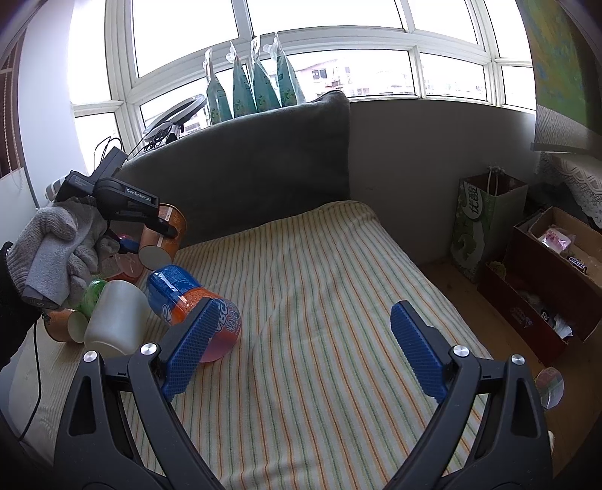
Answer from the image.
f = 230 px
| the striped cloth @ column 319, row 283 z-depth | 25.3 centimeters |
